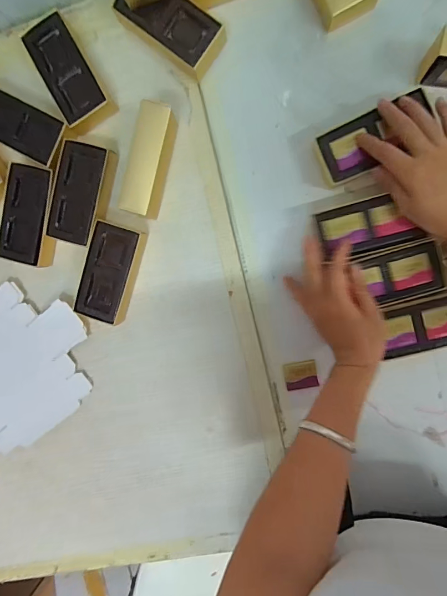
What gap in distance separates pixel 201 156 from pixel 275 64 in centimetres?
12.6

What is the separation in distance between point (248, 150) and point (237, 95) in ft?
0.202

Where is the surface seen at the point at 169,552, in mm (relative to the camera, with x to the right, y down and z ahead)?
(-72, 342, 495)

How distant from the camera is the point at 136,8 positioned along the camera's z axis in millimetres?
388

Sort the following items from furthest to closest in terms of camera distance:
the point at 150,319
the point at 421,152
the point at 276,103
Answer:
1. the point at 150,319
2. the point at 276,103
3. the point at 421,152

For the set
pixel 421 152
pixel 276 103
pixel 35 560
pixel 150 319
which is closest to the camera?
pixel 421 152

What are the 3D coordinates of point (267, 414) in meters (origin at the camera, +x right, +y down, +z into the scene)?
(0.054, 0.142, 0.451)

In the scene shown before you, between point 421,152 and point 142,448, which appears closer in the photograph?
point 421,152

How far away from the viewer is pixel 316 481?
1.055 ft

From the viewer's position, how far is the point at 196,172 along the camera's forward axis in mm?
433

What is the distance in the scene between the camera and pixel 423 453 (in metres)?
0.433

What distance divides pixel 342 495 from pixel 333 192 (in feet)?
1.018

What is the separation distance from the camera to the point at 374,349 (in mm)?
368

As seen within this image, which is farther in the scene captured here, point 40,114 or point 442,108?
point 40,114

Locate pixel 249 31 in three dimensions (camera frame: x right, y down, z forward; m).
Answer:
(0.029, -0.291, 0.404)

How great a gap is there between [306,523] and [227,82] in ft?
1.470

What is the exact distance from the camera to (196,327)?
0.455 meters

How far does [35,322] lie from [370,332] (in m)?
0.397

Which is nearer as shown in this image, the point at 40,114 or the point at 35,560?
the point at 40,114

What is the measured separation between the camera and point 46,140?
16.65 inches

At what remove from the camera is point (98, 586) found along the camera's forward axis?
1.336 meters

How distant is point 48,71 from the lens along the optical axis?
1.355ft

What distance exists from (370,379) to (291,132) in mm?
280
